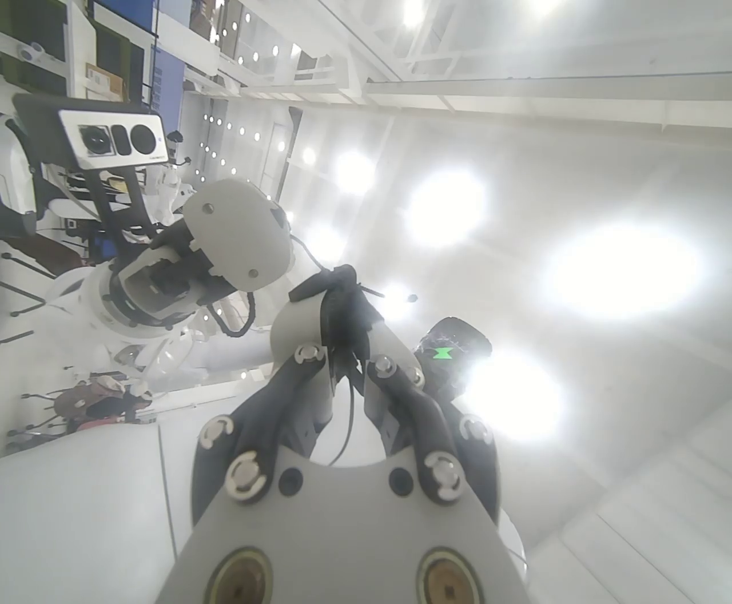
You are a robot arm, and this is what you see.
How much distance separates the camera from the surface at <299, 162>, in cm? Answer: About 540.8 cm.
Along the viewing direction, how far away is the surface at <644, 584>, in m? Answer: About 2.554 m.
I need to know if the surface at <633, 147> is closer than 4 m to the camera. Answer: Yes.
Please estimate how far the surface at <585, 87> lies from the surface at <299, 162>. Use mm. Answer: About 4553 mm.
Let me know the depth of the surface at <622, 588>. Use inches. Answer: About 105.2 in.
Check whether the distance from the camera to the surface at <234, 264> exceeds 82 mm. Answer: Yes.
